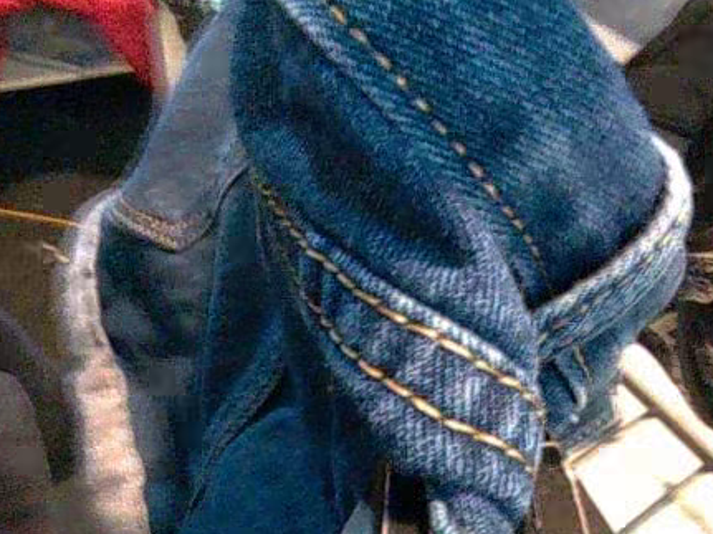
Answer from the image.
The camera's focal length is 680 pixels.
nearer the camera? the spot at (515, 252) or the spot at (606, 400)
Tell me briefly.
The spot at (515, 252) is closer to the camera.
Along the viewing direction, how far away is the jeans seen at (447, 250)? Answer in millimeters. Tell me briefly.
I'd say 76 mm.
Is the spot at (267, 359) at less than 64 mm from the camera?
No.
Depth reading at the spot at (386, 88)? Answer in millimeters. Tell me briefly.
About 78 mm from the camera.
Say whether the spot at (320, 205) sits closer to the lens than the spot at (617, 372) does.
Yes.
